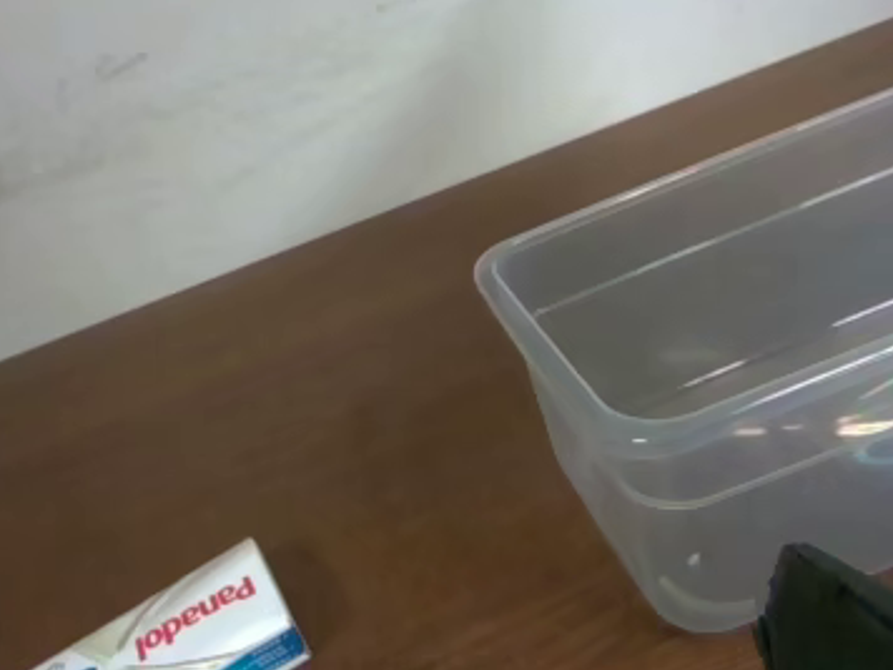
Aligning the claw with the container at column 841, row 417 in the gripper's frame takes 4.9 inches to the right and 2.0 inches down.
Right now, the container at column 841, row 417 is 6.9 inches from the gripper tips.
